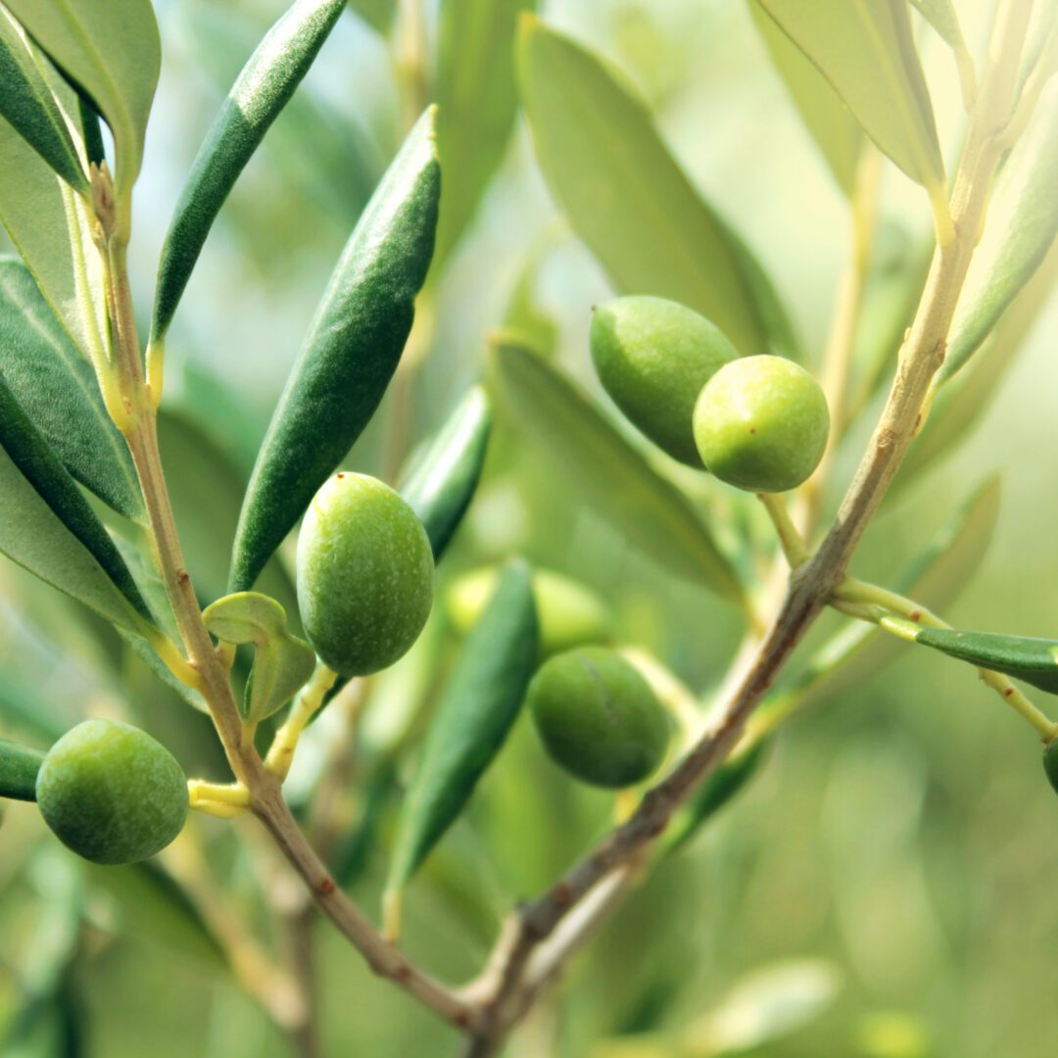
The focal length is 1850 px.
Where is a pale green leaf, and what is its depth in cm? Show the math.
Pixel: (634, 192)
Opposite edges: (519, 42), (757, 351)
Size in pixels = sqrt((757 - 519)^2 + (351 - 42)^2) = 390 px
Physical size ≈ 4.9 cm
Distance = focal length * physical size / size in pixels = 1850 * 4.9 / 390 = 23.2 cm
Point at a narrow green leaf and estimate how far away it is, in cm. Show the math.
Pixel: (344, 351)
Opposite edges: (242, 587), (433, 114)
Size in pixels = sqrt((433 - 242)^2 + (587 - 114)^2) = 510 px
Physical size ≈ 4.9 cm
Distance = focal length * physical size / size in pixels = 1850 * 4.9 / 510 = 17.8 cm
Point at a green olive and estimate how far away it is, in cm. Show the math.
Pixel: (362, 574)
Opposite edges: (359, 475), (365, 674)
Size in pixels = sqrt((365 - 359)^2 + (674 - 475)^2) = 199 px
Physical size ≈ 1.8 cm
Distance = focal length * physical size / size in pixels = 1850 * 1.8 / 199 = 16.7 cm
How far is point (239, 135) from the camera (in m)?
0.17
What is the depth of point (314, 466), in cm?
17.8
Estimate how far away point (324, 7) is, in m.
0.17
